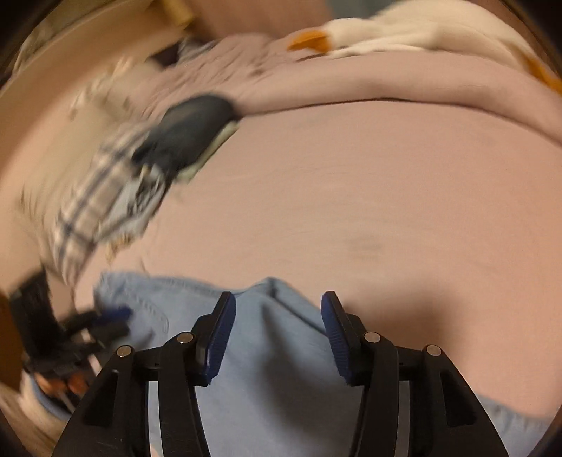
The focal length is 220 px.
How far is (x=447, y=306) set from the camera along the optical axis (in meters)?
0.109

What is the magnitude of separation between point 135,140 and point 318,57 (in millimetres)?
545

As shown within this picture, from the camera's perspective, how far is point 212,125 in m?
0.368

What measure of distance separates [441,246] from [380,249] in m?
0.052

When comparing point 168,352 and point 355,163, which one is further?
point 355,163

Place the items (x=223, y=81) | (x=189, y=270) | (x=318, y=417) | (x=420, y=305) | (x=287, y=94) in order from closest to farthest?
(x=318, y=417)
(x=420, y=305)
(x=189, y=270)
(x=287, y=94)
(x=223, y=81)

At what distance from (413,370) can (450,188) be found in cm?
17.3

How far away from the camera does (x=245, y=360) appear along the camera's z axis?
0.438ft

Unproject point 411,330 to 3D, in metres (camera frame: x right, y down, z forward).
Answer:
(0.085, 0.060, 0.113)

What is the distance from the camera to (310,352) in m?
0.122

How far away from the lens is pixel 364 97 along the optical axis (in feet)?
0.974

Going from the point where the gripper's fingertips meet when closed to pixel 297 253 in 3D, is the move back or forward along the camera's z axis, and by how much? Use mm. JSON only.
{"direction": "forward", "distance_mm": 56}

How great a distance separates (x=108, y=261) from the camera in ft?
1.169

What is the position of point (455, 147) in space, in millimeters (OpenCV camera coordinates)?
(203, -106, 172)

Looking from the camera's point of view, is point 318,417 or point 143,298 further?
point 143,298

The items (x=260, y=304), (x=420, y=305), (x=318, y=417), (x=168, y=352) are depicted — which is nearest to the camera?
(x=168, y=352)

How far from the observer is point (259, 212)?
0.775 feet

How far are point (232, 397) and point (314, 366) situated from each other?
6.6cm

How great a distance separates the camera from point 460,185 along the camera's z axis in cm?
14.9

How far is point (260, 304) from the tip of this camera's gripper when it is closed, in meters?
0.030

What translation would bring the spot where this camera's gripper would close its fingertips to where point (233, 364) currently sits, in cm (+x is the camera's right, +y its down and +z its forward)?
(-3.5, 5.5, 0.6)

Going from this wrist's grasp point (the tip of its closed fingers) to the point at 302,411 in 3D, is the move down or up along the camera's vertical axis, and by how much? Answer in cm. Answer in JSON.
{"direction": "down", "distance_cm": 6.9}

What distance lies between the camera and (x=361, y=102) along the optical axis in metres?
0.296

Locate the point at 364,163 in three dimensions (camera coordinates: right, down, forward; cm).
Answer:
(9.3, -8.3, 21.5)

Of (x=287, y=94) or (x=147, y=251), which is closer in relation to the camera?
(x=147, y=251)

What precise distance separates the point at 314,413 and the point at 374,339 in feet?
0.233

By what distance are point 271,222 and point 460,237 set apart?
0.180m
